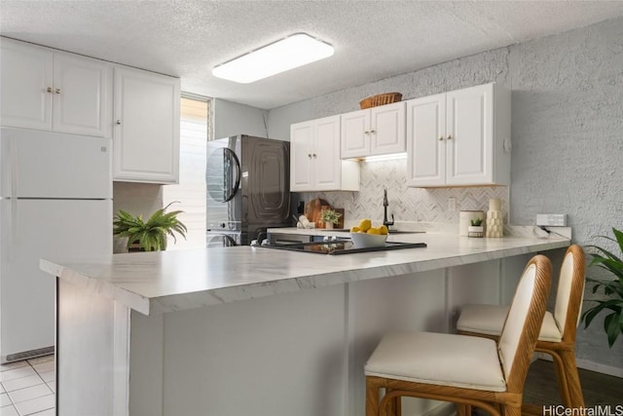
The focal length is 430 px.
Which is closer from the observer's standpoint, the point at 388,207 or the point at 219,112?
the point at 388,207

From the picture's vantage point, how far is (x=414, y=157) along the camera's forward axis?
11.6 ft

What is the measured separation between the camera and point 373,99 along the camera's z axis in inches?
151

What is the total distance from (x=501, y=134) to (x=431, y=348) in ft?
7.45

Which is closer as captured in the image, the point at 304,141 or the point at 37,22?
the point at 37,22

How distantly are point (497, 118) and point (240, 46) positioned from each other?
80.0 inches

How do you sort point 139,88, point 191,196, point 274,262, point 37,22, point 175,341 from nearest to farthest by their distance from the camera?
1. point 175,341
2. point 274,262
3. point 37,22
4. point 139,88
5. point 191,196

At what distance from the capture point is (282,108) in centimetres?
522

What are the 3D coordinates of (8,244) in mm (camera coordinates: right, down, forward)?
(-2087, 248, 2934)

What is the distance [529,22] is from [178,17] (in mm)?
2389

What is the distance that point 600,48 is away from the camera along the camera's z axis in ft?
9.54

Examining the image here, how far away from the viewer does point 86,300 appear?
1.33 metres

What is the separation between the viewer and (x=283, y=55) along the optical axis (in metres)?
3.40

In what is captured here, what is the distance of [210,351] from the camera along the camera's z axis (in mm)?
1232

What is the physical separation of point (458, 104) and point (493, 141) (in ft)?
1.33

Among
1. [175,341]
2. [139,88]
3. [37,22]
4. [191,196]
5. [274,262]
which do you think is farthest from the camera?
[191,196]

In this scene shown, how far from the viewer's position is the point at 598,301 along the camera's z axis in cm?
265

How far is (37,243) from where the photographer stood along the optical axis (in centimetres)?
303

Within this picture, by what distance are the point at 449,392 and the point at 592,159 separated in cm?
243

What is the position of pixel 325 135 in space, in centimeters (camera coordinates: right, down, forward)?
(14, -72, 426)

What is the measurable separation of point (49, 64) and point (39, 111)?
396mm

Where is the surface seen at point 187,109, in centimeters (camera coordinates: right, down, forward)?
(-139, -110, 478)

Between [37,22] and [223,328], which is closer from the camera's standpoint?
[223,328]
